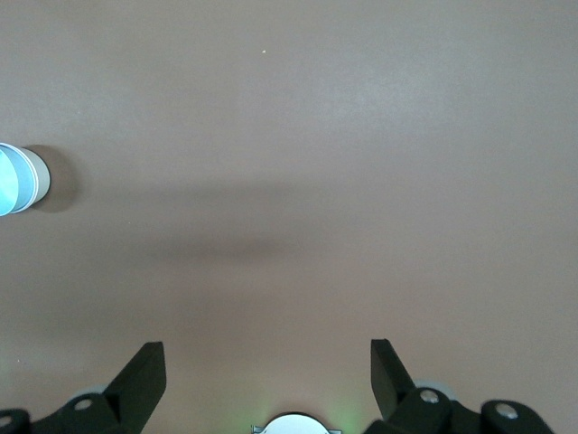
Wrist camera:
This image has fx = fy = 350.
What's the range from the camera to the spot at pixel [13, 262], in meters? 0.674
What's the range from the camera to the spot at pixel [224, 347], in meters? 0.686
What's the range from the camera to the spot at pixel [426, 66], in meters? 0.548
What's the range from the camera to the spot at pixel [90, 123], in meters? 0.602
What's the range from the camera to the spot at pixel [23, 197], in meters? 0.561
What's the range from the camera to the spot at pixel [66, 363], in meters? 0.719
